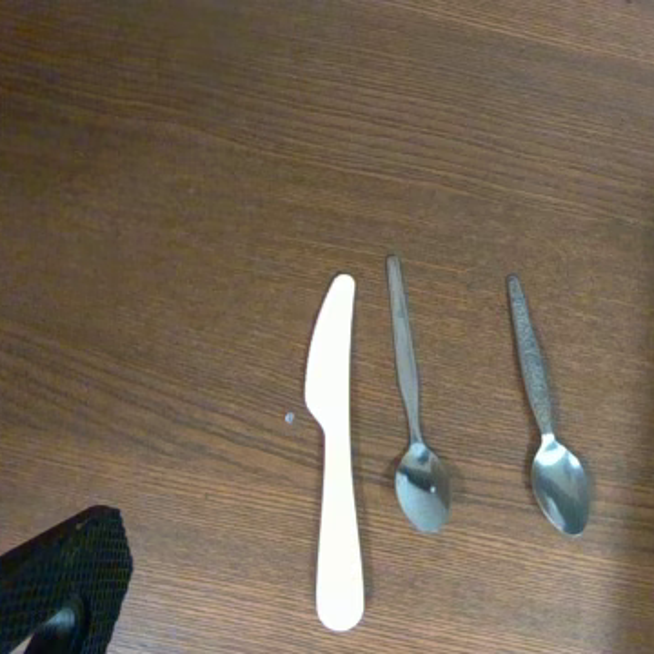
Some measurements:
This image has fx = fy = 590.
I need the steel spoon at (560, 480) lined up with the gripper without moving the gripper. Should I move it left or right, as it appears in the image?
left

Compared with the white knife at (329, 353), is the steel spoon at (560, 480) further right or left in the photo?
right

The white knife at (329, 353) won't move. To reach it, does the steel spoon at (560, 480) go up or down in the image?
up

